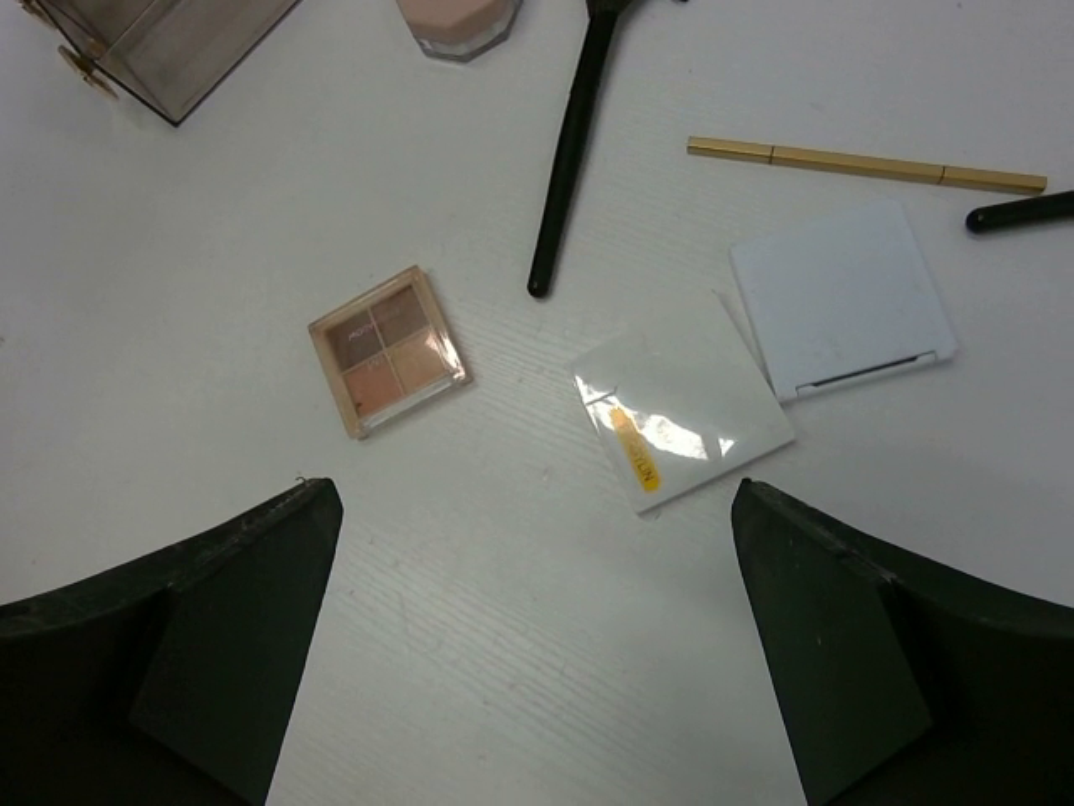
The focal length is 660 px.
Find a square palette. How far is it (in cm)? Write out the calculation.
Position in the image: (386, 348)
Endpoints: (329, 383), (443, 322)
Apparent size = sqrt((443 - 329)^2 + (383 - 322)^2) = 129 px
Real size: about 6.7 cm
Depth = focal length * real size / apparent size = 660 * 6.7 / 129 = 34.3 cm
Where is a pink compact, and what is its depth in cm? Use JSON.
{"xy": [453, 29], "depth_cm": 34.2}
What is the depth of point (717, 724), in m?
0.27
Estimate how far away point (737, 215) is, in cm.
31.0
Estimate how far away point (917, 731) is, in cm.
7.6
